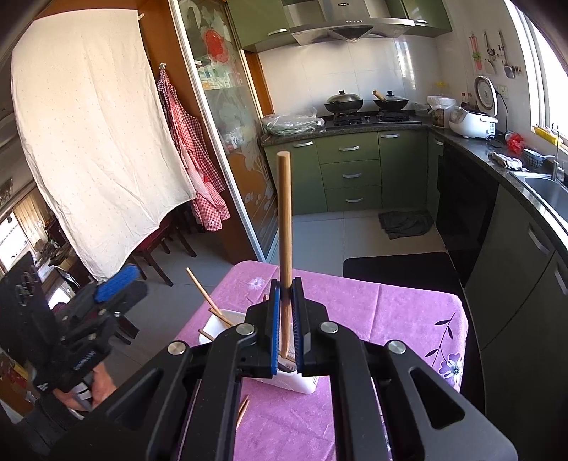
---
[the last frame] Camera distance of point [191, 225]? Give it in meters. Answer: 2.36
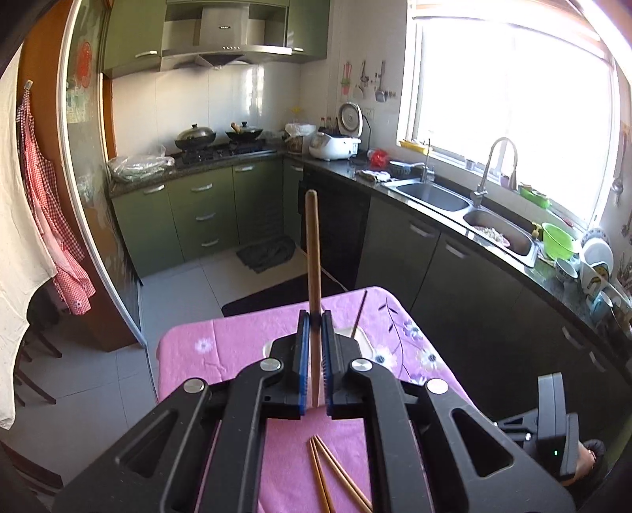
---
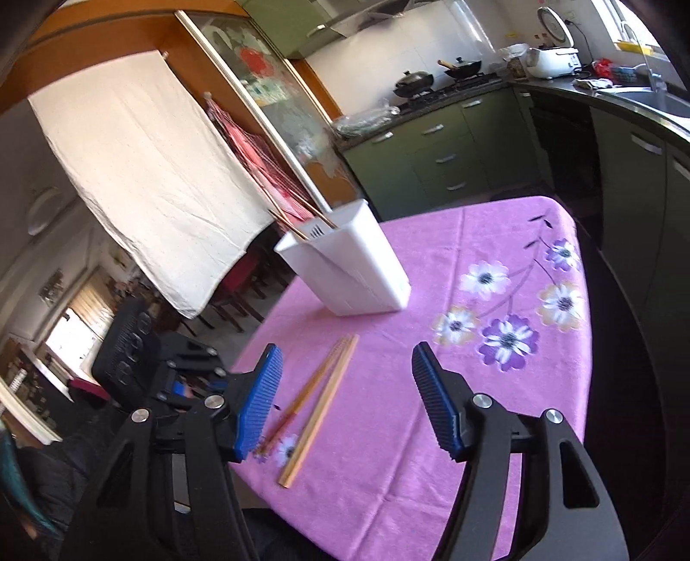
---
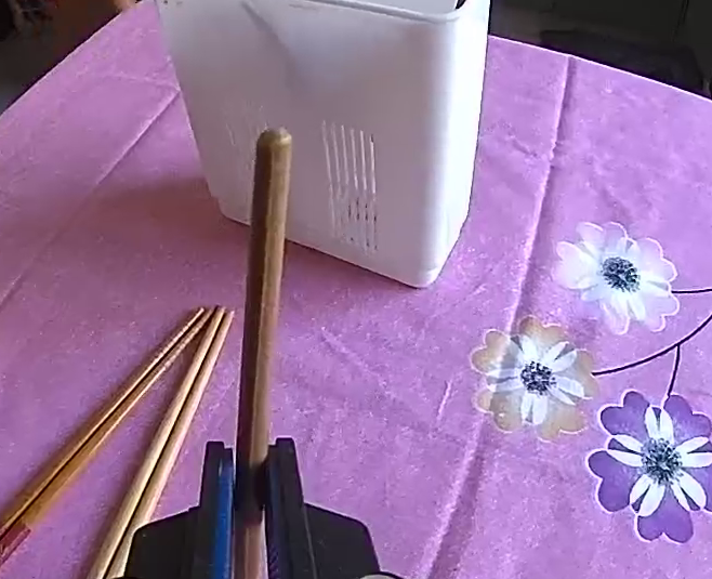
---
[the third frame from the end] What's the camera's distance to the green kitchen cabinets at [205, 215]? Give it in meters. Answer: 1.59
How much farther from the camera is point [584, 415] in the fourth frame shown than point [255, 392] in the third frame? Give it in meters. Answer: 0.21
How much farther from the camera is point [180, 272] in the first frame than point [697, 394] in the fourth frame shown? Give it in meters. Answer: 1.55
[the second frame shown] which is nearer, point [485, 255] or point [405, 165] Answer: point [485, 255]
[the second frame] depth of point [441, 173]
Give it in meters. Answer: 1.29
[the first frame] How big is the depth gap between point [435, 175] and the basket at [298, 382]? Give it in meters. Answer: 1.01
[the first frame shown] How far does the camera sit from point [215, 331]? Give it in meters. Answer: 0.27
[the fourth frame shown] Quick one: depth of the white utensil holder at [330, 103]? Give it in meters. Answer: 0.27
